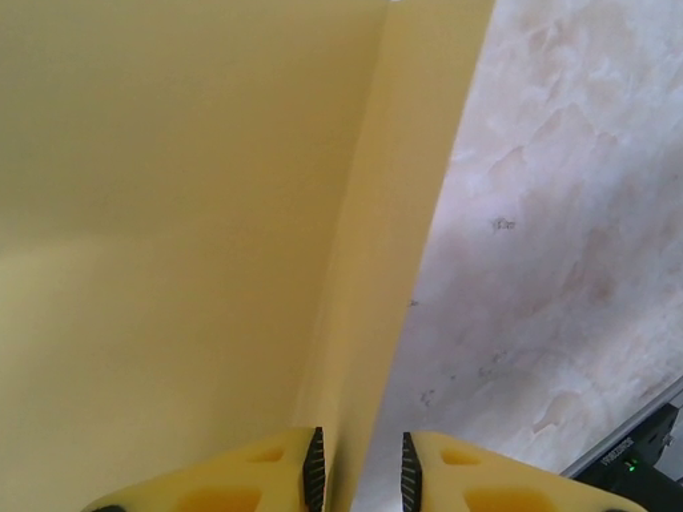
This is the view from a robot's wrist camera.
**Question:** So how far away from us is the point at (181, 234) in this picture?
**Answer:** 13 cm

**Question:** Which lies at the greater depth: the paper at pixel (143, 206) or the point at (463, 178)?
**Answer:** the point at (463, 178)

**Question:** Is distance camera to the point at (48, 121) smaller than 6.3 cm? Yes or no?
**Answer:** no

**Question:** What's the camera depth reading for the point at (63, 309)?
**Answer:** 12 cm

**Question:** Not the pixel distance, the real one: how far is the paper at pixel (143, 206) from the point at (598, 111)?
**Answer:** 19 cm

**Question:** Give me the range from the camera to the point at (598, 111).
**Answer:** 22 cm

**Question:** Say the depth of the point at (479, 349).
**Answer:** 23 cm

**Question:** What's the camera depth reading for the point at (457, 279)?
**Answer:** 20 cm

